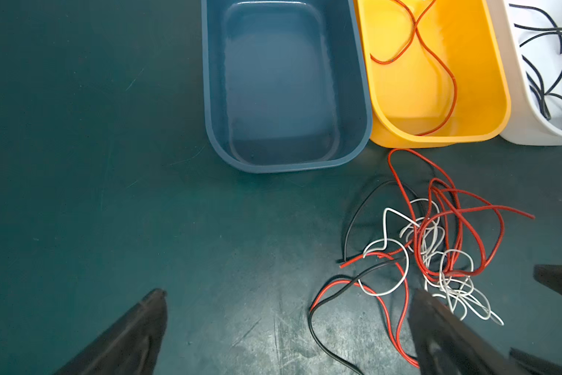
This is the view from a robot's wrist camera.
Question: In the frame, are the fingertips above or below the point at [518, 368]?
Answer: Above.

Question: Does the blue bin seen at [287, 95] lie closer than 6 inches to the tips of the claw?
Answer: No.

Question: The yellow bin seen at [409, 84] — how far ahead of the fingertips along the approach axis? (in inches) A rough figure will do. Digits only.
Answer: 11

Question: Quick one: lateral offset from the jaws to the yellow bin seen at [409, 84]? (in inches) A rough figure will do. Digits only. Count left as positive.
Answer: -7

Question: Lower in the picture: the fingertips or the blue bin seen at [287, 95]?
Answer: The fingertips.

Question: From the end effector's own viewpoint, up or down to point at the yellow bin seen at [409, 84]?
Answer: up

